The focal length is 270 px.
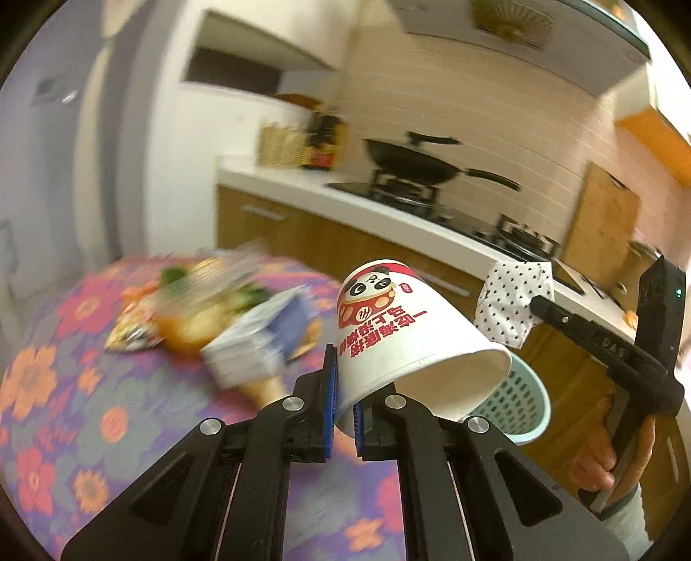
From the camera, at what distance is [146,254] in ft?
2.005

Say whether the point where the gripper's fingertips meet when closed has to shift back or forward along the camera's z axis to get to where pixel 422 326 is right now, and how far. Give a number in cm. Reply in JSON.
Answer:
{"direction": "back", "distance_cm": 3.7}

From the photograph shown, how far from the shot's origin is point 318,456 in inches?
2.50

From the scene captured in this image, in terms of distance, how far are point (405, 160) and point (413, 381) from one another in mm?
674

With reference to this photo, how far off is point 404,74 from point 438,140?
1.689 ft

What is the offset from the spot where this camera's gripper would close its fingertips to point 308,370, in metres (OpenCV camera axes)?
(-0.041, 0.059, 0.149)

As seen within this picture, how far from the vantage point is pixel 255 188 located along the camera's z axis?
2.184ft

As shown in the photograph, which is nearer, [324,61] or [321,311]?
[321,311]

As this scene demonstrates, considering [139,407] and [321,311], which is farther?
[321,311]

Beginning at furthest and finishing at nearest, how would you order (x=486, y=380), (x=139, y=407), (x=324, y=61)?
(x=324, y=61)
(x=139, y=407)
(x=486, y=380)

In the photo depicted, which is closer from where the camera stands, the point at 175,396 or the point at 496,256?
the point at 175,396

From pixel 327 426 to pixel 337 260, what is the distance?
1.910 feet

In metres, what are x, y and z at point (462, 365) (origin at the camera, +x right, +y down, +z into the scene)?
(0.061, 0.042, 0.125)

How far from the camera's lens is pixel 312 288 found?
424 mm

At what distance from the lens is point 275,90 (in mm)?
1090

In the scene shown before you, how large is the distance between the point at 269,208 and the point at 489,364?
67.2 cm

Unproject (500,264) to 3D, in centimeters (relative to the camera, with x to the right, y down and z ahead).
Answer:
(15.7, -2.2, 23.8)

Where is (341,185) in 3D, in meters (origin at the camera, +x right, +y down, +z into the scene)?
(-0.011, -0.271, 0.686)

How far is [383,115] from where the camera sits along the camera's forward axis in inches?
38.24

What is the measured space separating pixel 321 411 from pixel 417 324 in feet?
0.151

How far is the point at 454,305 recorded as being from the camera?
543 mm

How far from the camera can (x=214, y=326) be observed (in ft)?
0.806

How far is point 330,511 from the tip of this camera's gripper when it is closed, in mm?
145

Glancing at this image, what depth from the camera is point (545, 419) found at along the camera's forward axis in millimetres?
319

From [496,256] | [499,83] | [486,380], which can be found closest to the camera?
[486,380]

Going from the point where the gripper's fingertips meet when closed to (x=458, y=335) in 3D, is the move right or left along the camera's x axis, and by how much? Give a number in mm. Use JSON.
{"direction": "right", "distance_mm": 40}

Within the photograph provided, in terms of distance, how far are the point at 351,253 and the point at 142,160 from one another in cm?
61.8
